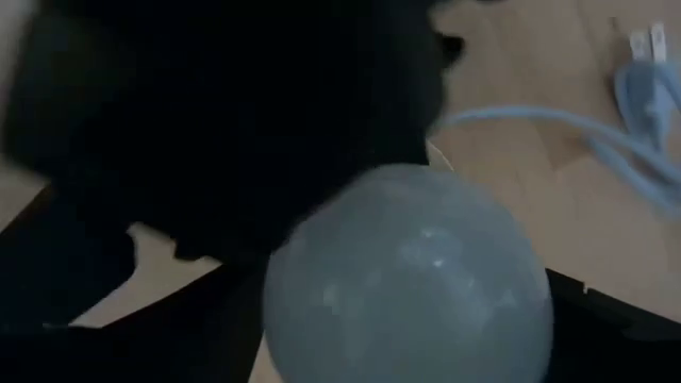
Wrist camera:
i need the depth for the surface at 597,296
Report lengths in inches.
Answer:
~2.7 inches
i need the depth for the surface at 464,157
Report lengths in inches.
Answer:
~7.8 inches
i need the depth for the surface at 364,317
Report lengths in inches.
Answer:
~2.5 inches
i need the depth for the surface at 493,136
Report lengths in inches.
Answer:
~7.7 inches
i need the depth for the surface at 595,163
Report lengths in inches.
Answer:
~7.7 inches
